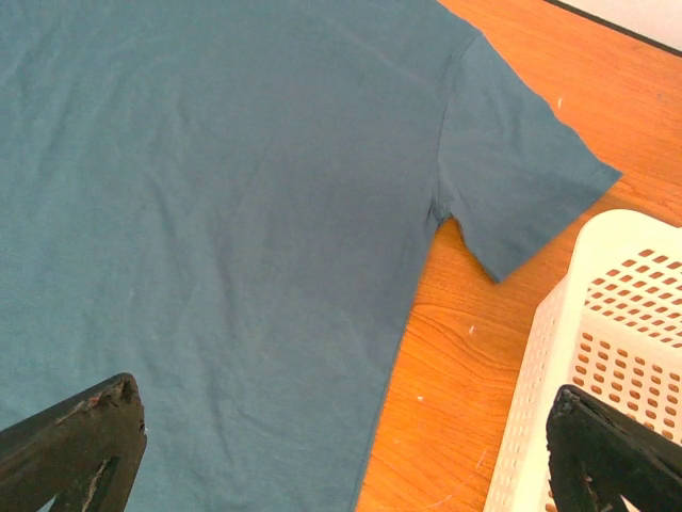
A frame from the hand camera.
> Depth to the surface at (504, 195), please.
37.2 centimeters
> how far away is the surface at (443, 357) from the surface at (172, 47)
35.4 centimeters
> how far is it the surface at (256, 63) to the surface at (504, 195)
25.4 centimeters
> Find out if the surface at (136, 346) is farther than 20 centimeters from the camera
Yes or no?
Yes
